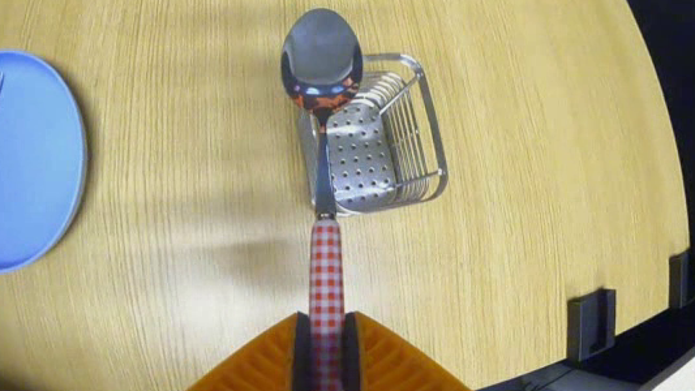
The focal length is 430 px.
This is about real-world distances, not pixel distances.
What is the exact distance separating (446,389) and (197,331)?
251 mm

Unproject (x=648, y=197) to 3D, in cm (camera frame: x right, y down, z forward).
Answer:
(32.6, 1.4, 38.1)

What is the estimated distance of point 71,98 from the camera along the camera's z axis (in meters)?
0.268

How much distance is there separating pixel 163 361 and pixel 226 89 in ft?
0.834

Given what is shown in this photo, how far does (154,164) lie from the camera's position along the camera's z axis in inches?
11.97

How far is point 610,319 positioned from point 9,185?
0.553m

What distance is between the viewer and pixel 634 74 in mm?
400

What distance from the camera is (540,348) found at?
1.118 ft

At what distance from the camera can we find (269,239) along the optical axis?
0.314 metres

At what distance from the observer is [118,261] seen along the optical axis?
0.293 metres

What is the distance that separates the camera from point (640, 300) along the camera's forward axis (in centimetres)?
36.6

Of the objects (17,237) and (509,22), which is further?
(509,22)

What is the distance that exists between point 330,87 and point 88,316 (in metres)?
0.279

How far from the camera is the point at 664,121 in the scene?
403 mm

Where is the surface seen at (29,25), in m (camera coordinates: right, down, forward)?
(-0.304, -0.175, 0.292)

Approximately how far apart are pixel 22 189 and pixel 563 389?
1.042 meters

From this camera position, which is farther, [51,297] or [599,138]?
[599,138]

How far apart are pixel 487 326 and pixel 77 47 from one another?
44.9 centimetres

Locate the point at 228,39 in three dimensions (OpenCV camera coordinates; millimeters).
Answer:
(-99, -147, 323)

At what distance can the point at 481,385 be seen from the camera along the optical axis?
331mm
